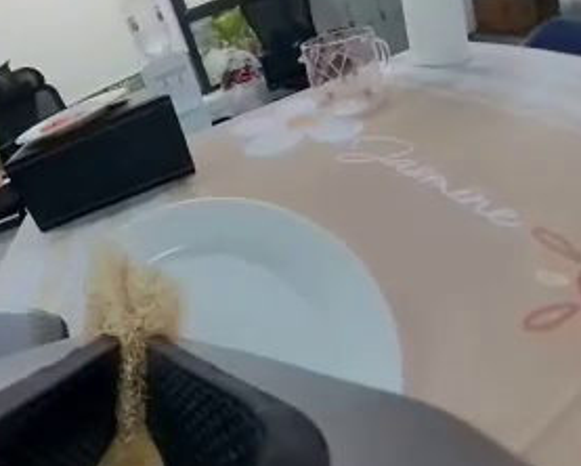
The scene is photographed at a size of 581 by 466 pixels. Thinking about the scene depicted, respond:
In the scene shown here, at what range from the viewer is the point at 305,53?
37.3 cm

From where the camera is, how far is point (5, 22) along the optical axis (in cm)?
139.3

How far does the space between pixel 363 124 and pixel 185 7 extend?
2546 millimetres

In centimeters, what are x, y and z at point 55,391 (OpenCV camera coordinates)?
(-5.3, 4.3, 6.1)

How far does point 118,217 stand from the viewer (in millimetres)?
291

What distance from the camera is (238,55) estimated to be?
93.65 inches

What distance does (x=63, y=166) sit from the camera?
10.34 inches

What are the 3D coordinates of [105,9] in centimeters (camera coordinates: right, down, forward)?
(-125.8, -174.6, 178.3)

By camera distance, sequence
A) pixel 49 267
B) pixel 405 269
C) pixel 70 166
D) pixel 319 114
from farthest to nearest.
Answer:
pixel 319 114
pixel 70 166
pixel 49 267
pixel 405 269

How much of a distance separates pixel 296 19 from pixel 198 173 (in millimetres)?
2308

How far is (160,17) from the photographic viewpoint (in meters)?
1.666

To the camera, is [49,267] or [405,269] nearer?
[405,269]

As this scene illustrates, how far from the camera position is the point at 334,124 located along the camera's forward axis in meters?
0.371

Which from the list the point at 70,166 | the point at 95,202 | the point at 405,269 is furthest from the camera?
the point at 95,202

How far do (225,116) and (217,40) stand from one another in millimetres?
718

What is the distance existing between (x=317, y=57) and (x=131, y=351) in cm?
37.4

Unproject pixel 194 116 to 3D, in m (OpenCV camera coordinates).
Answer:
(-0.627, -0.815, 2.074)

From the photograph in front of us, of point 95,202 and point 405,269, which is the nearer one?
point 405,269

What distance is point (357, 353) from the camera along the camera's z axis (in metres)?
0.133

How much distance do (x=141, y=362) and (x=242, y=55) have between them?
2729 millimetres

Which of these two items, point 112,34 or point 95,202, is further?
point 112,34

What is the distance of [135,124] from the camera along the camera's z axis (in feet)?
0.919

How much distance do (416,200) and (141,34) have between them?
212.0 cm
